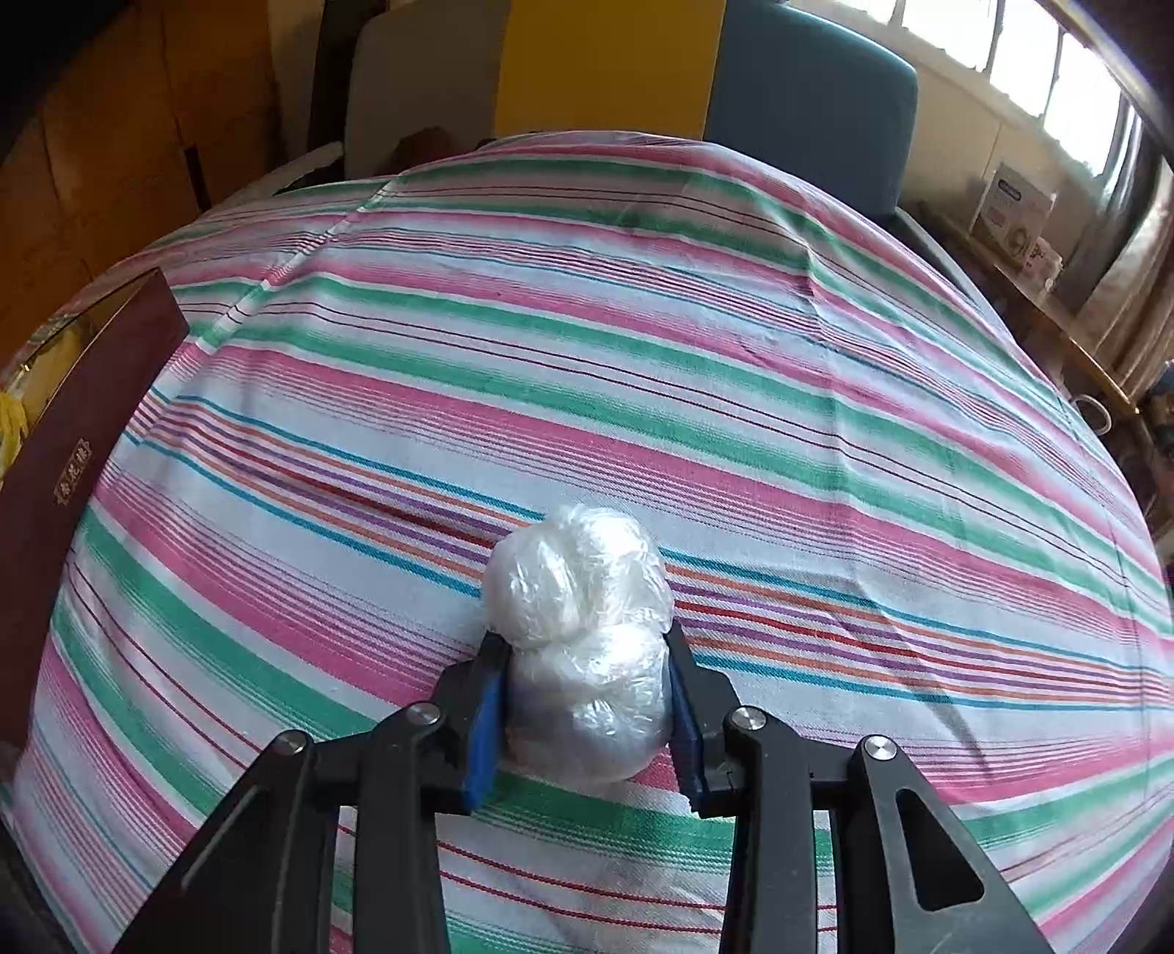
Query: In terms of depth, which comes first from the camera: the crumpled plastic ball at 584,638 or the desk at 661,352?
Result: The crumpled plastic ball
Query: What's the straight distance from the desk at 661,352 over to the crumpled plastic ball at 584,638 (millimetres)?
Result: 142 mm
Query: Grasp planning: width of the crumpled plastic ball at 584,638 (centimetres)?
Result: 3.4 cm
